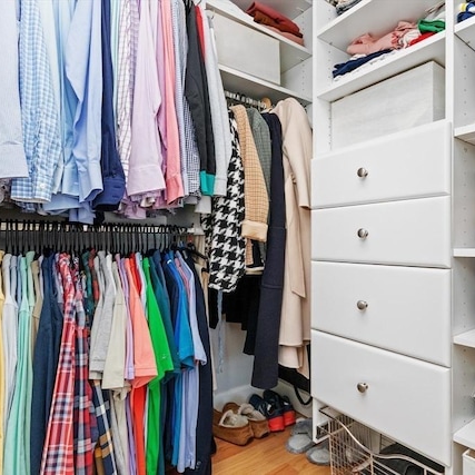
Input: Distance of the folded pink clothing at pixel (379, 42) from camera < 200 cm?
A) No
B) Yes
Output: B) Yes
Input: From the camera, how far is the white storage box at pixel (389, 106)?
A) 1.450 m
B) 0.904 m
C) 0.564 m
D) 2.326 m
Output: A) 1.450 m
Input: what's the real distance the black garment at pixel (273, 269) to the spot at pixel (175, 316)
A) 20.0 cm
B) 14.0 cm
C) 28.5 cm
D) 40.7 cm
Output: D) 40.7 cm
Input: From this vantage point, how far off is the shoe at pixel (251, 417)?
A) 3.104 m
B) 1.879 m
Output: B) 1.879 m
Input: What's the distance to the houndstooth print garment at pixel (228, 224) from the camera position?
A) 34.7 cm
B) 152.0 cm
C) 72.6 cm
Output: B) 152.0 cm
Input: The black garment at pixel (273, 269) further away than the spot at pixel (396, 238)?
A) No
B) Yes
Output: B) Yes
